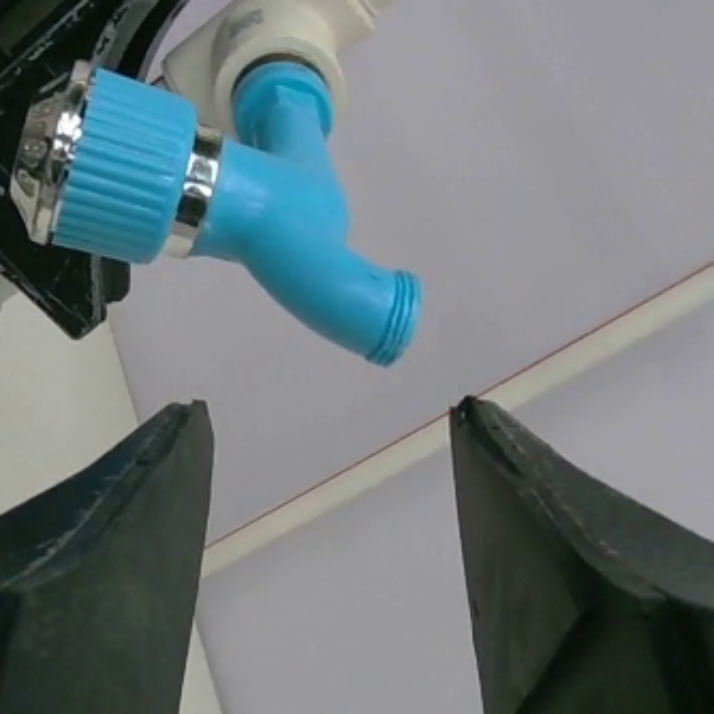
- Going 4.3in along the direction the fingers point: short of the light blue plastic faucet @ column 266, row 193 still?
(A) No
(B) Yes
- (A)
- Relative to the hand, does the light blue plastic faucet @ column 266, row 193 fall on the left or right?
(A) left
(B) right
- (A)
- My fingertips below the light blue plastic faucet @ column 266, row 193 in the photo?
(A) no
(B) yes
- (B)
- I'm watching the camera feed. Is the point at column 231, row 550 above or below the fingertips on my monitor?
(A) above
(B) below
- (B)
